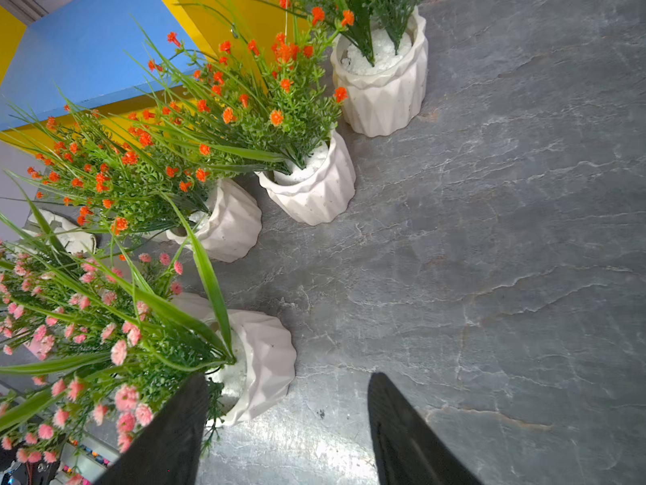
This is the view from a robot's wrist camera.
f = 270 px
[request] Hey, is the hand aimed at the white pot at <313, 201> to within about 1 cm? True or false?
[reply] false
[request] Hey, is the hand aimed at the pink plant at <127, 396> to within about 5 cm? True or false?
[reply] false
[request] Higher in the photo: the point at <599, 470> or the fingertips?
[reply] In the photo, the fingertips appear higher than the point at <599, 470>.
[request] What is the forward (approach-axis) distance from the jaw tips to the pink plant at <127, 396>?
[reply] About 17 mm.
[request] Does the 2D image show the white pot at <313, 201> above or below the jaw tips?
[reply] In the 2D image, the white pot at <313, 201> is above the jaw tips.
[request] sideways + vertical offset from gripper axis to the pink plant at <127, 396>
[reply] You'd move 72 mm to the left and 28 mm down.
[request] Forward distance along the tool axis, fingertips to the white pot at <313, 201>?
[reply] I'd say 183 mm.
